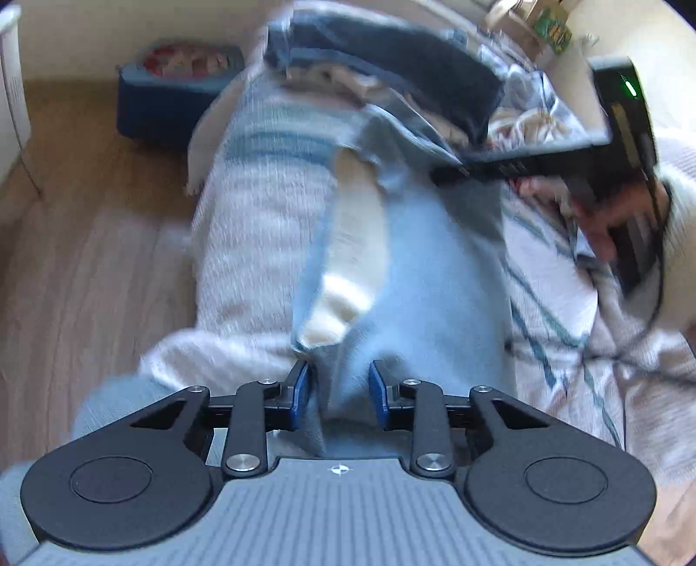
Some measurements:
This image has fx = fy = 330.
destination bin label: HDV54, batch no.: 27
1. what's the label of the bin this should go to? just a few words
Bin HDV54
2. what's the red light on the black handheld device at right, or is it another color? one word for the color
Green
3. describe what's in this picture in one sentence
A gripper faces a light blue cloth item laid out on a bed, with folded denim behind it and a person's hand holding a black device on the right.
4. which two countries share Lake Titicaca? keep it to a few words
Peru and Bolivia
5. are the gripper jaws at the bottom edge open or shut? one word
Open
6. need distance the striped blanket at (252, 244) to the point at (545, 336)
No need to be exact.
32 centimetres
